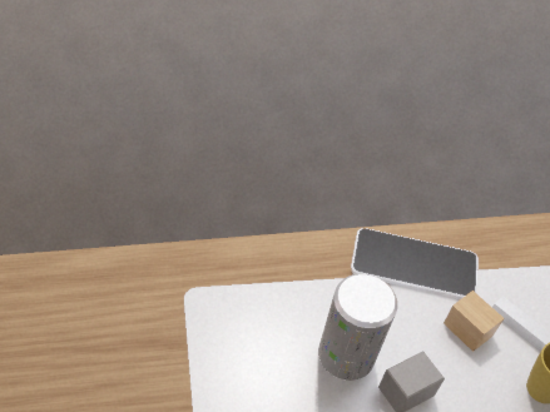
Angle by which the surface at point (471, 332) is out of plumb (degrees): 1
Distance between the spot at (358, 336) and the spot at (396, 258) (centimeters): 21
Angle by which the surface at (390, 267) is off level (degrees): 0
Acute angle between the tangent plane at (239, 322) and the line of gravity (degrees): 90
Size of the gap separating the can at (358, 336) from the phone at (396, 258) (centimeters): 8
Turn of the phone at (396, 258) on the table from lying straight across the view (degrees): 12
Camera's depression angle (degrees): 49
